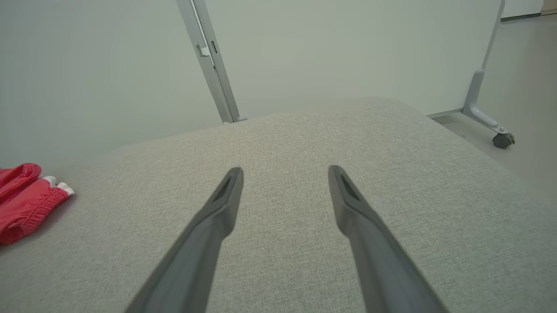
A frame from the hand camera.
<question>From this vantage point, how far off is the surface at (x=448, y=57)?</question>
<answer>0.724 m</answer>
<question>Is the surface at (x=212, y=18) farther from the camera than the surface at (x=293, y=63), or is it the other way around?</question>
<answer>the surface at (x=293, y=63)</answer>
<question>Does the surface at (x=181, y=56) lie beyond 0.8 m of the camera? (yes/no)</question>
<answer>no</answer>
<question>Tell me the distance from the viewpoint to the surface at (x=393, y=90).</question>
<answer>0.775 m</answer>
